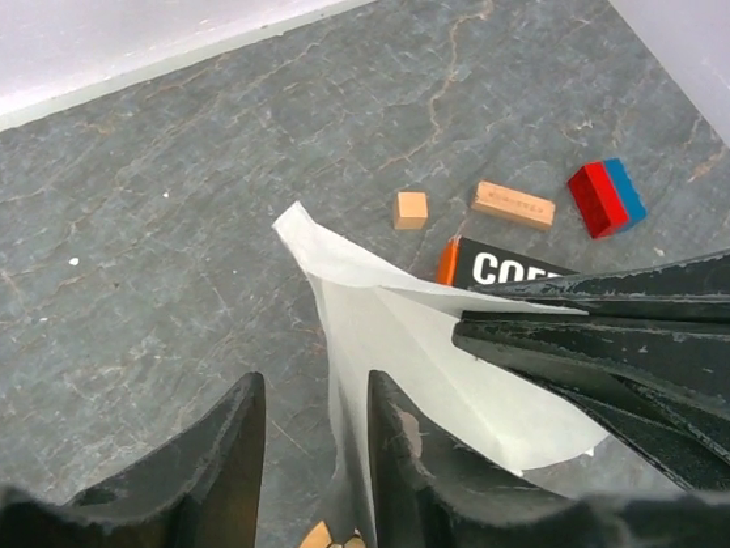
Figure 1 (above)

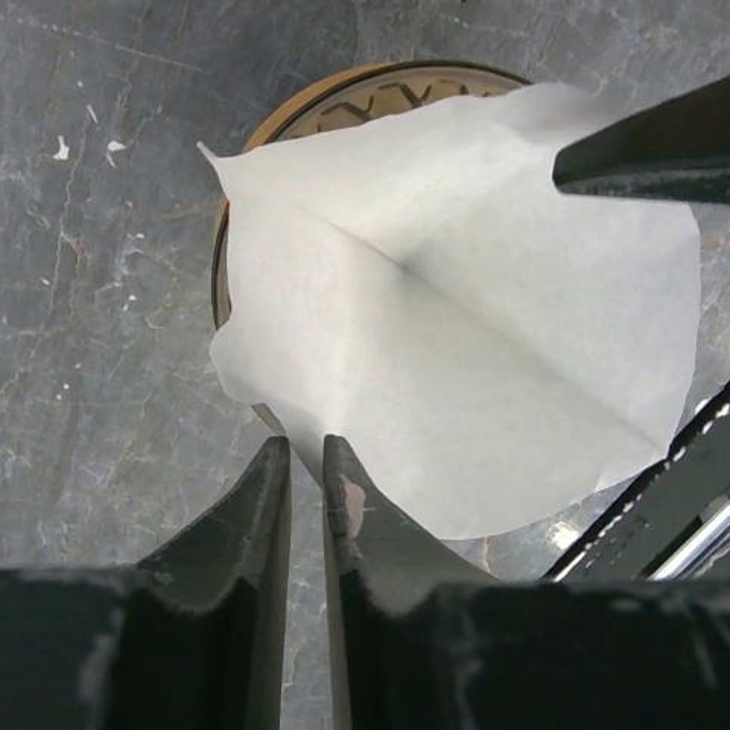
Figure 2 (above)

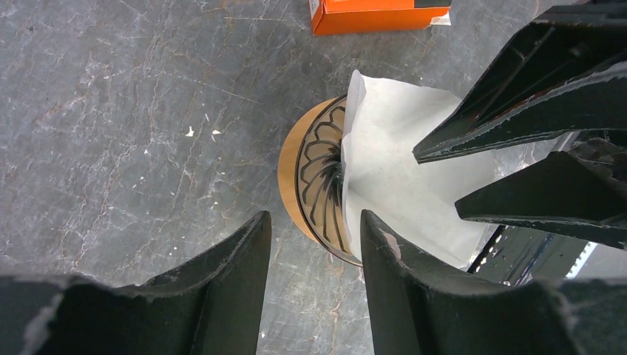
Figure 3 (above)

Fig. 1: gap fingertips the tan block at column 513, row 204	16.9 inches
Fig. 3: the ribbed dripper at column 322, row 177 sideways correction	Right 0.2 inches
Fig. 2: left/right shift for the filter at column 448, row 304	Right 1.5 inches
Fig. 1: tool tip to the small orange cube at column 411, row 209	14.7 inches
